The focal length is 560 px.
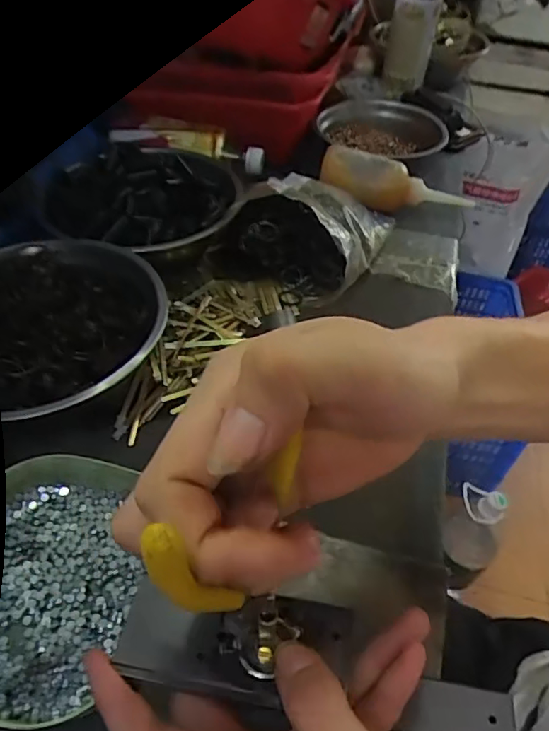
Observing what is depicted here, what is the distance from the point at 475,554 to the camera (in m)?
0.943

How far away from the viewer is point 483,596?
1091mm

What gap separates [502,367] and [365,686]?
16.0cm

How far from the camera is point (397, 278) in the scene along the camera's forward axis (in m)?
0.573

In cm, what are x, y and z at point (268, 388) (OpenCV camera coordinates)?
(-0.2, 0.6, 15.7)

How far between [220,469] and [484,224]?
1261mm

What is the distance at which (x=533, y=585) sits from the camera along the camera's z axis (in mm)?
1054

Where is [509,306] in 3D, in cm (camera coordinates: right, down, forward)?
(63.4, -16.0, 151.1)

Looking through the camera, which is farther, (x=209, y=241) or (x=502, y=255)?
(x=502, y=255)

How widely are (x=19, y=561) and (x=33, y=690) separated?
0.077 meters

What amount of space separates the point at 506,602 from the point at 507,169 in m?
0.887

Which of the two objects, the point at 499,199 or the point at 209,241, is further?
the point at 499,199

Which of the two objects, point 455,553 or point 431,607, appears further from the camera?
point 455,553

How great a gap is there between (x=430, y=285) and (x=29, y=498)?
16.46 inches

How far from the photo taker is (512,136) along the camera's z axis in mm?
1226

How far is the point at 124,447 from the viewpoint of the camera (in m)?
0.414

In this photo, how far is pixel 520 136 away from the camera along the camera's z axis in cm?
124.4

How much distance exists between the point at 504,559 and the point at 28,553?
95.2cm

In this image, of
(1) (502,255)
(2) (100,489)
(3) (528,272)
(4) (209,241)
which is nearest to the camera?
(2) (100,489)

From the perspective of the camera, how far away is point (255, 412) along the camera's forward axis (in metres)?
0.162

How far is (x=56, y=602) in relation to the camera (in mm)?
331

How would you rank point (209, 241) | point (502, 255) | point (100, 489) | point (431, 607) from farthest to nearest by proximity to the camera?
1. point (502, 255)
2. point (209, 241)
3. point (100, 489)
4. point (431, 607)

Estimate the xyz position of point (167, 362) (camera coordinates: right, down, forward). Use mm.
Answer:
(-88, -3, 460)
